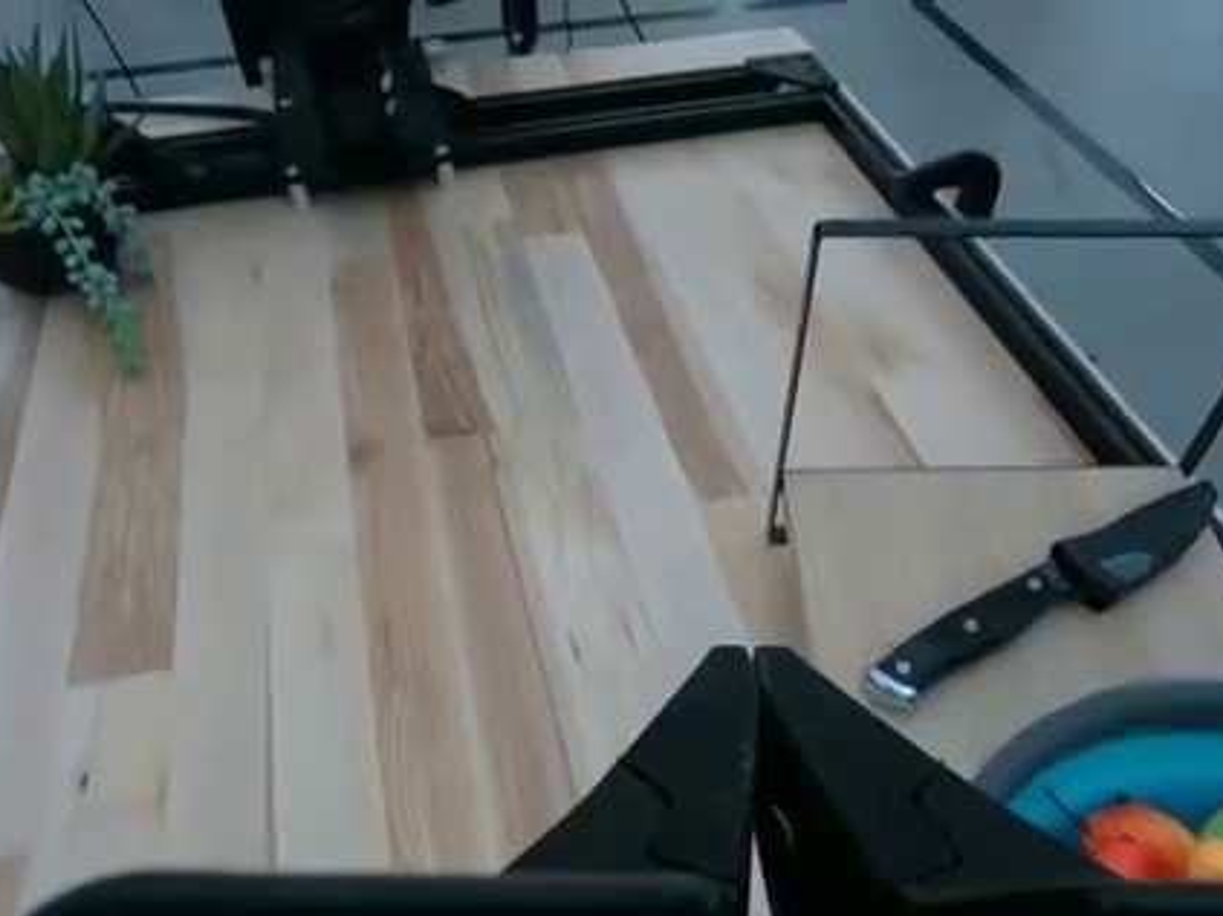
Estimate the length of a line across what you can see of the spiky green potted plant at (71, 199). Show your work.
Actual size ≈ 11.9 cm
Edges: (11, 284), (120, 132)
Apparent size = √((120 - 11)² + (284 - 132)²) = 187 px
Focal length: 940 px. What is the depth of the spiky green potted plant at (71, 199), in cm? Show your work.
Distance = focal length × actual size / apparent size = 940 × 11.9 / 187 = 59.8 cm
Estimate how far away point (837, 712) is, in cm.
8.6
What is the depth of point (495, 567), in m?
0.471
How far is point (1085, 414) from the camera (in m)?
0.534
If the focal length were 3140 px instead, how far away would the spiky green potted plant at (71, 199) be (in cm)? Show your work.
Distance = focal length × actual size / apparent size = 3140 × 11.9 / 187 = 199.8 cm
